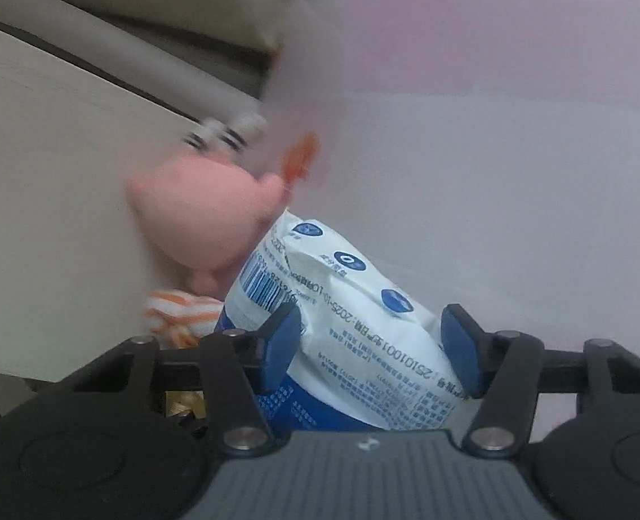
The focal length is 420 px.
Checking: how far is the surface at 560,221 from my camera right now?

roughly 0.16 metres

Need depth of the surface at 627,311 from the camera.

roughly 0.13 metres

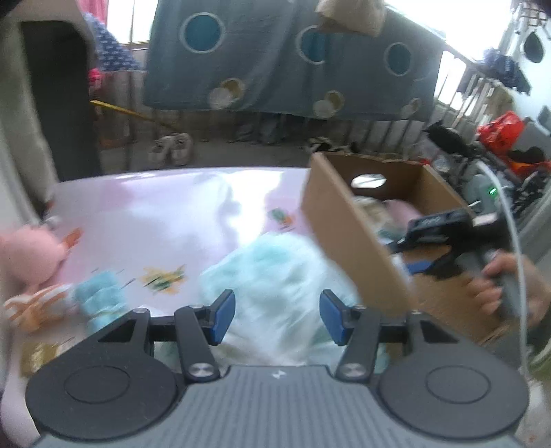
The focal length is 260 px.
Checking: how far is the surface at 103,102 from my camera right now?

roughly 1.00 metres

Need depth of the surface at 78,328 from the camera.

roughly 0.25 metres

